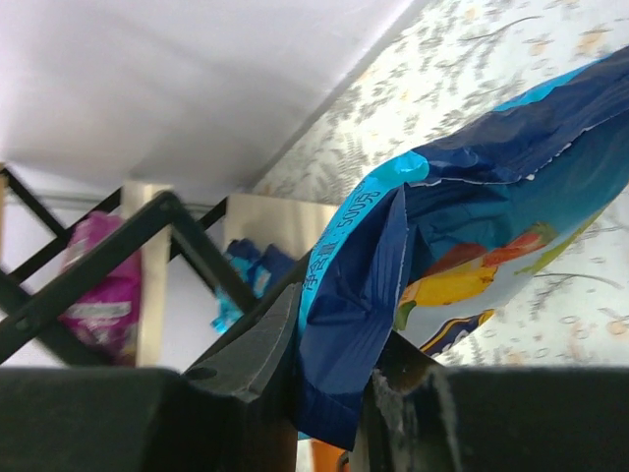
1. Estimate how far the spot at pixel (214, 211) lies from the spot at pixel (335, 428) in the physical scene. Give it in meters. Just the number.
0.866
2. How far would I have to move to get from the spot at pixel (595, 322) to the spot at pixel (287, 343) in a straight line? Give it in meters. Just the number.
0.246
3. I want the one farther from the camera, the spot at pixel (310, 129) or the spot at pixel (495, 329).
spot at pixel (310, 129)
4. Estimate depth: the spot at pixel (595, 322). Give it in meters. Just the number.
0.257
5. How far does the spot at pixel (214, 211) lie from the point of view of this shot? Give it in meters. Just the number.
0.921
6. How far is the spot at pixel (503, 231) from me, looking through this camera? Give it in meters. Just the number.
0.121
